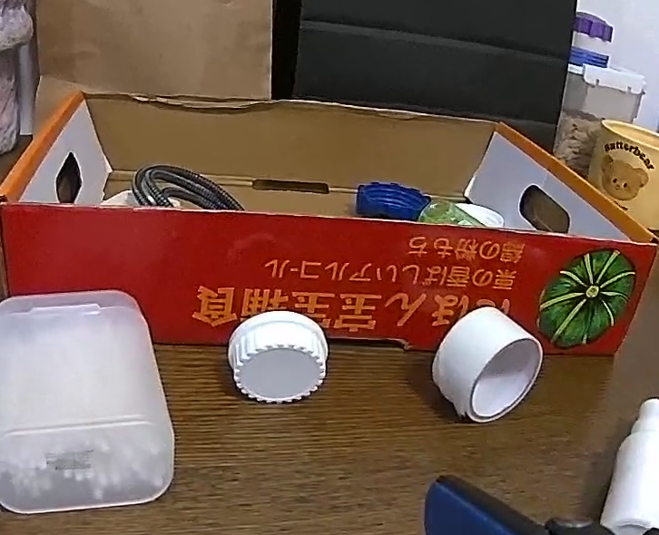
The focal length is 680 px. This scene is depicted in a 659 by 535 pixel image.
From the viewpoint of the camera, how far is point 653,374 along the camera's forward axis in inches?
13.83

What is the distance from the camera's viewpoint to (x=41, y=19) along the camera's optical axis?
520mm

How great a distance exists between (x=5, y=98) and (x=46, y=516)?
420 mm

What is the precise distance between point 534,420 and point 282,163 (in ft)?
0.951

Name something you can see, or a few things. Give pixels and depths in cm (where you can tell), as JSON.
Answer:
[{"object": "white ring-shaped cap", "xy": [487, 364]}, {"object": "white spray bottle", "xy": [642, 477], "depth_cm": 23.0}, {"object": "white ribbed cap", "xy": [276, 355], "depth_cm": 26.3}, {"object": "frosted plastic case", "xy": [74, 404], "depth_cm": 20.5}, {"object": "bear mug", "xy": [651, 173], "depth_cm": 55.9}, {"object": "red cardboard box", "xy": [306, 300]}]

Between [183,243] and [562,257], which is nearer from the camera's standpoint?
[183,243]

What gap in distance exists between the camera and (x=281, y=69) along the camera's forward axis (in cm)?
56.8

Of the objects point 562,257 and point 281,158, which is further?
point 281,158

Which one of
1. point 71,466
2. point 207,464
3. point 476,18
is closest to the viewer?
point 71,466

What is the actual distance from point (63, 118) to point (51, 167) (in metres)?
0.064

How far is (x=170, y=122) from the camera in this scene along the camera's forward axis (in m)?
0.479

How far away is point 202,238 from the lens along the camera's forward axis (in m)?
0.282

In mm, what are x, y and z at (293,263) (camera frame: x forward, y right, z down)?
(295, -16, -2)

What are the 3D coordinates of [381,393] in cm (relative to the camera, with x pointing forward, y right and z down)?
(29.8, 2.4, 5.6)

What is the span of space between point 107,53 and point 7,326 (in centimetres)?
37.1

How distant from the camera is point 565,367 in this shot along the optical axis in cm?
34.2

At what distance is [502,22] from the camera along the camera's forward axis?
1.809ft

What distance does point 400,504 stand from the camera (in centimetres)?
23.8
